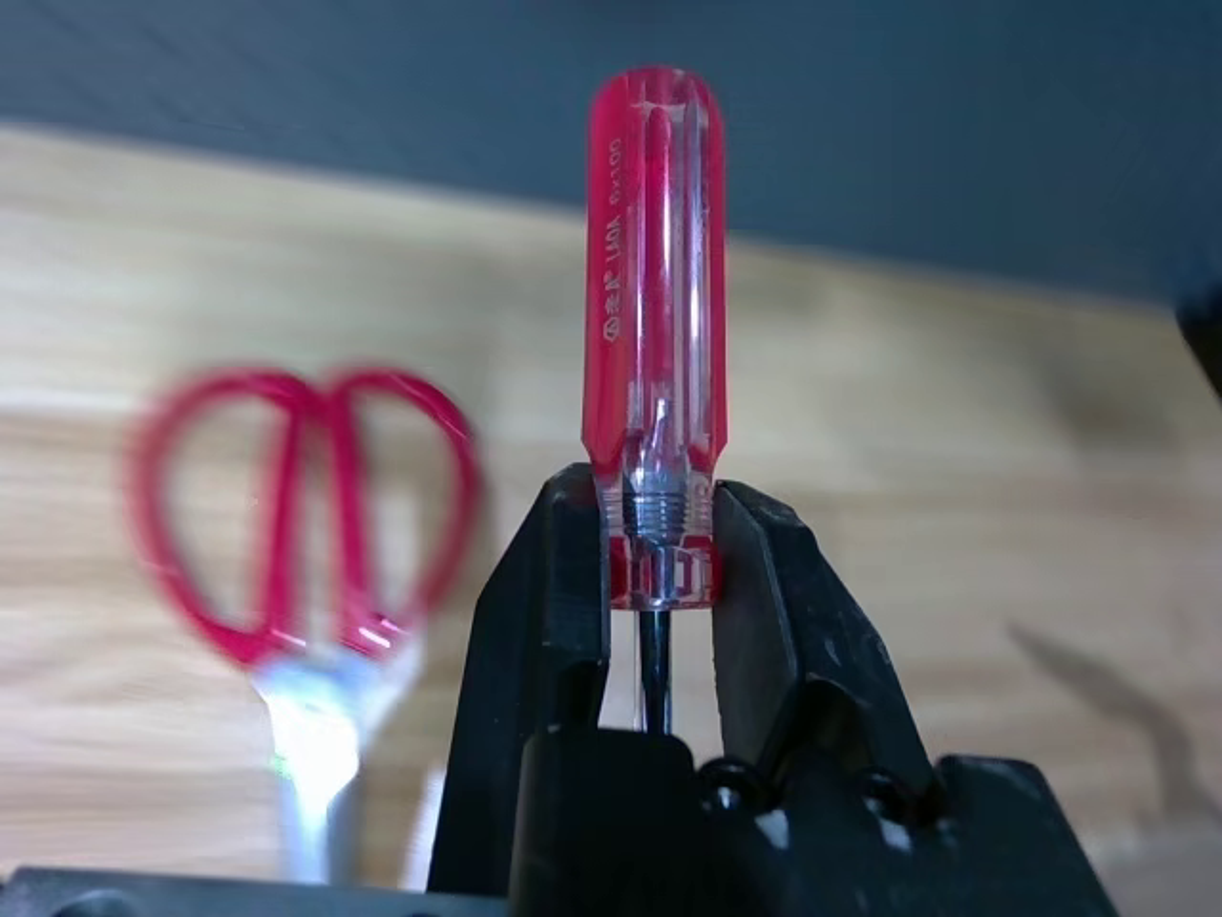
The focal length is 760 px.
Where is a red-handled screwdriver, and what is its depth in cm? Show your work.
Pixel: (653, 308)
Edge pixels: (583, 398), (726, 398)
Size in pixels = 726 − 583 = 143 px
True size ≈ 2.3 cm
Depth = focal length × true size / size in pixels = 760 × 2.3 / 143 = 12.2 cm
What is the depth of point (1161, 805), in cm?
22.1
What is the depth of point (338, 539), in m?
0.206
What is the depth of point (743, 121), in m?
0.267
